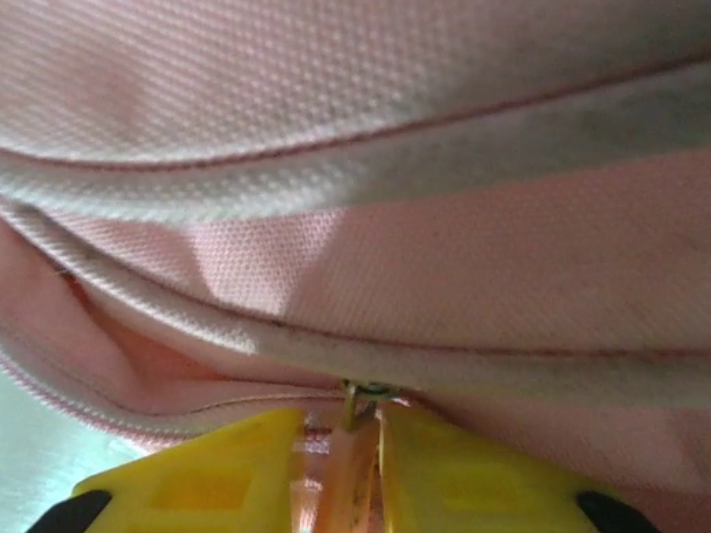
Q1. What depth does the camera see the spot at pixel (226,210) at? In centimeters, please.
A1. 6.6 centimeters, roughly.

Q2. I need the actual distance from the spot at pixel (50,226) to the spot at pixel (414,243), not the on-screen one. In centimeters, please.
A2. About 6.2 centimeters.

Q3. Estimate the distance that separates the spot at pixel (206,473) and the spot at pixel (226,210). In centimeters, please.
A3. Close to 3.6 centimeters.

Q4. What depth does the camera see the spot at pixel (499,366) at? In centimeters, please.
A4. Its depth is about 7.3 centimeters.

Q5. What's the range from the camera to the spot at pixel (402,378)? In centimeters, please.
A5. It's about 7.8 centimeters away.

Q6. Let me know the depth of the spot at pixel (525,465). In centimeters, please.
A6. Somewhere near 7.3 centimeters.

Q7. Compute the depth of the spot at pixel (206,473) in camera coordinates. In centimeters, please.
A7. Roughly 7.3 centimeters.

